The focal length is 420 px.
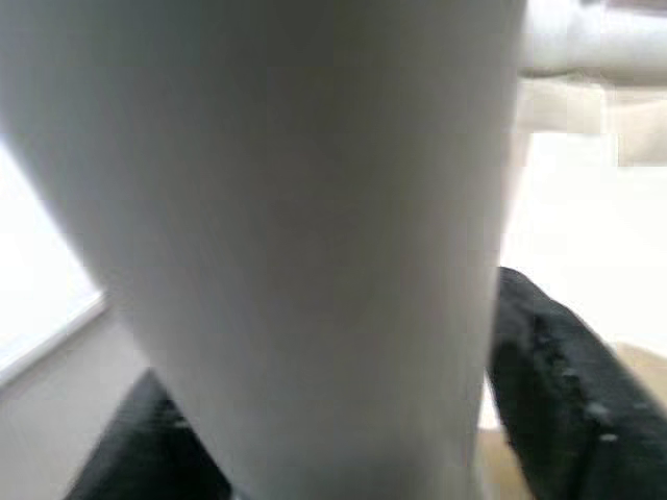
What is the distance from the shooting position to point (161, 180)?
0.033 metres

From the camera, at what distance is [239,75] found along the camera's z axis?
2.8 cm

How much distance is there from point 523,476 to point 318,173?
6.6 centimetres

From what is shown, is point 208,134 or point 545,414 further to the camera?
point 545,414

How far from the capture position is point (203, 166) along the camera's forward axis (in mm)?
32

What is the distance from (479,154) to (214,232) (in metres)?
0.025

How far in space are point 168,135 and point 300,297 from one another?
0.017 m

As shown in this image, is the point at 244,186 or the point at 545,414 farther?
the point at 545,414

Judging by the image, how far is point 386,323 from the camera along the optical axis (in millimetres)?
44

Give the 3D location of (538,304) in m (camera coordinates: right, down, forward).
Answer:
(0.032, 0.010, 0.068)

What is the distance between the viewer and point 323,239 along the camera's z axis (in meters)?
0.035

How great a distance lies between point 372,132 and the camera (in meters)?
0.031

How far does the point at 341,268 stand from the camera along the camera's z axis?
0.122ft

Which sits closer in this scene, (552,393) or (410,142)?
(410,142)

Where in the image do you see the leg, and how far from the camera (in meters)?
[303, 240], 0.035 meters

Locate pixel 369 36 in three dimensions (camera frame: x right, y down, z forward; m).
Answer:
(0.002, -0.014, 0.029)

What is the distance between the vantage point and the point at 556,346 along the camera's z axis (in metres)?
0.062
